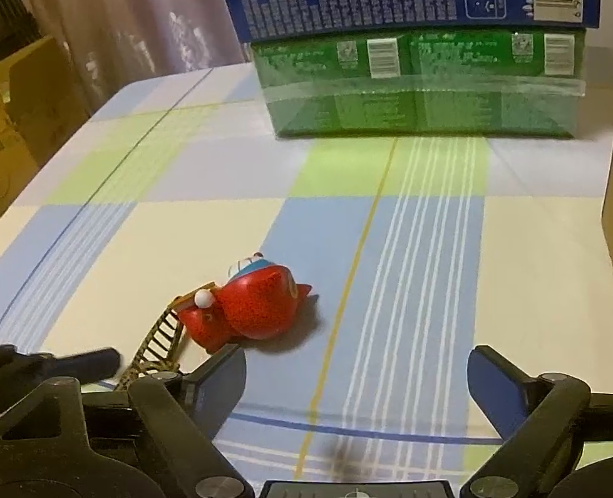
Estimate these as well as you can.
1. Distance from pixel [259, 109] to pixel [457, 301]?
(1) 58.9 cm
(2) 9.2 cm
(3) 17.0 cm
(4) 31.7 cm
(4) 31.7 cm
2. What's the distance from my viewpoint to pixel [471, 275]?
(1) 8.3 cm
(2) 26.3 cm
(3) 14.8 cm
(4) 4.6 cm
(2) 26.3 cm
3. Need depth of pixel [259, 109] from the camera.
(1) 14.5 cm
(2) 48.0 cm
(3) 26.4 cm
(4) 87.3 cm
(2) 48.0 cm
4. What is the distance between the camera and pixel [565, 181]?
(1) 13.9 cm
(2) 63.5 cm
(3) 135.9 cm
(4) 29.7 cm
(4) 29.7 cm
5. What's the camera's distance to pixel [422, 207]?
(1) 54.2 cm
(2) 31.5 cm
(2) 31.5 cm
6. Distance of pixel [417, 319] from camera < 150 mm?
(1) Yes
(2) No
(2) No
